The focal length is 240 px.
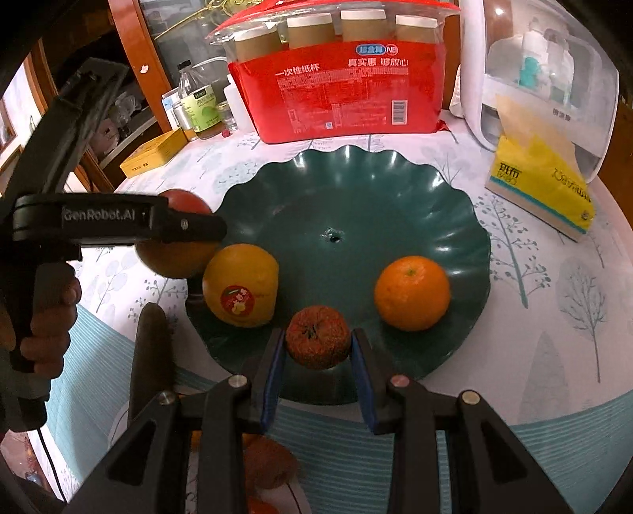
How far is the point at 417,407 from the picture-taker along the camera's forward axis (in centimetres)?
6.0

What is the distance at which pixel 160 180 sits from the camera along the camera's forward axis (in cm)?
37.1

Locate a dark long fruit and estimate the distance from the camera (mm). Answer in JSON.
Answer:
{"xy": [152, 356], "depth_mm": 142}

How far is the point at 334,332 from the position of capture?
0.344ft

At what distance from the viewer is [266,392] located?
0.234 ft

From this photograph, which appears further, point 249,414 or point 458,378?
point 458,378

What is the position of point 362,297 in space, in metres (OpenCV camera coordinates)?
(0.031, 0.017, 0.164)

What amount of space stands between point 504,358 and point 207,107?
1.974 ft

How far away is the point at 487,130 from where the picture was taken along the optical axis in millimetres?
230

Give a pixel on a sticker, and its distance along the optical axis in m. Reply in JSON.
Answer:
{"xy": [239, 290], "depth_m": 0.133}

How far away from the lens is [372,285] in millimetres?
167

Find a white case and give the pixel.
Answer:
(554, 67)

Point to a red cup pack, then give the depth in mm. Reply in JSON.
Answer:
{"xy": [336, 91], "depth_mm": 246}

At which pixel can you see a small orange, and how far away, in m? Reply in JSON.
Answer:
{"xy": [412, 293], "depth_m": 0.124}

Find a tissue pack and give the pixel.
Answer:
(542, 178)

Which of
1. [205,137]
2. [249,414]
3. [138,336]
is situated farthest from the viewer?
[205,137]

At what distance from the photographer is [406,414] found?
0.189ft

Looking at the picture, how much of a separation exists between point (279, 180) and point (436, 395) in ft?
0.775

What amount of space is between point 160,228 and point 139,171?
559mm

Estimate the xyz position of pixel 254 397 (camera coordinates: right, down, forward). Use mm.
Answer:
(-20, 41, 69)

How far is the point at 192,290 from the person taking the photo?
0.169 m

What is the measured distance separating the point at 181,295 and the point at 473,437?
0.763ft
